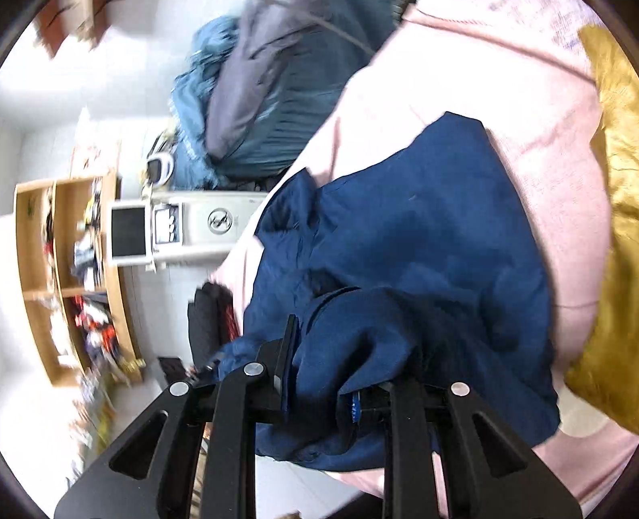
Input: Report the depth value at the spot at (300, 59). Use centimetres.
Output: 48.5 cm
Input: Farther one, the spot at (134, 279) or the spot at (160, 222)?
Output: The spot at (134, 279)
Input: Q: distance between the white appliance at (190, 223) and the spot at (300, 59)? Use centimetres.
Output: 101.5 cm
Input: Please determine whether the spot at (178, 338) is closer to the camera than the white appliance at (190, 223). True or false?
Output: False
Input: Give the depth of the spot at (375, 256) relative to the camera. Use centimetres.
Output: 20.4 cm
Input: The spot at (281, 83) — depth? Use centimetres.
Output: 59.0 cm
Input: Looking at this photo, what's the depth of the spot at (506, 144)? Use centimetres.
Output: 14.2 cm
